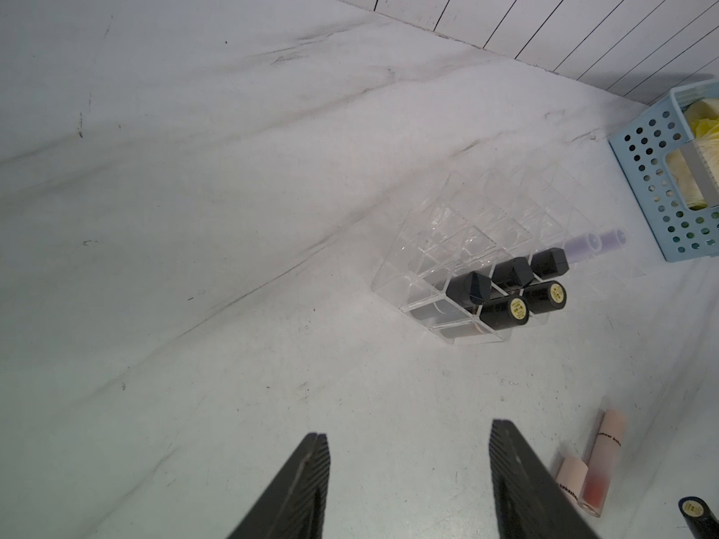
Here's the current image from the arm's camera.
distance camera to the point at column 341, row 172: 0.249 m
the point at column 172, row 92 z distance from camera: 0.222 m
larger camera distance the point at column 127, row 168 or the point at column 633, row 284: the point at column 633, row 284
direct distance the point at column 172, row 92–the point at column 127, row 168: 0.061 m
d_depth(the point at column 396, row 313, the point at column 508, row 479): 0.160 m
distance between the point at column 341, row 172 and the point at column 508, row 479: 0.221 m
lens-to-point at column 437, row 510 distance: 0.209 m
